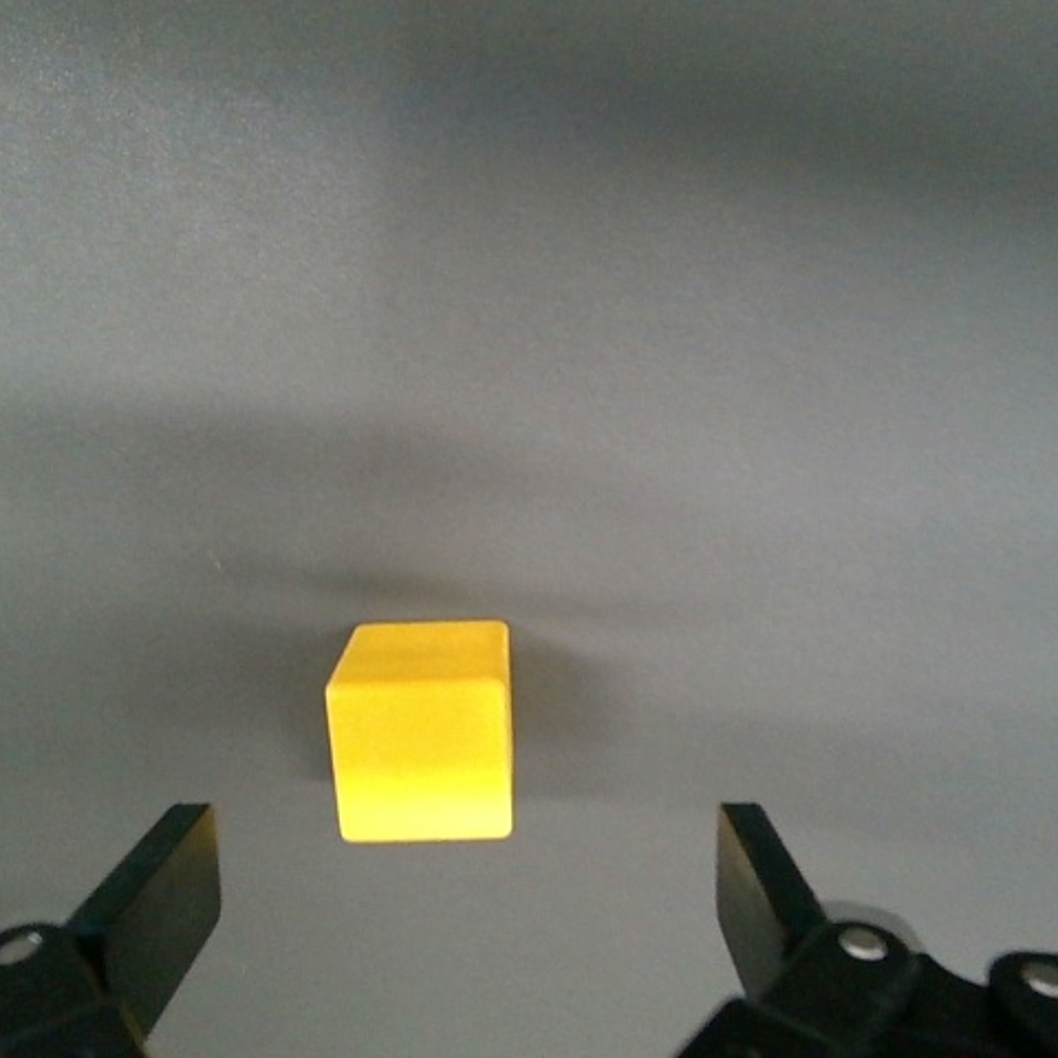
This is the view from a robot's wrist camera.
**Measured side to side, is the block larger than 2.2 centimetres?
1. Yes 2. No**
1

**What is the depth value of the block?
1. 12.4 centimetres 2. 23.2 centimetres**
2

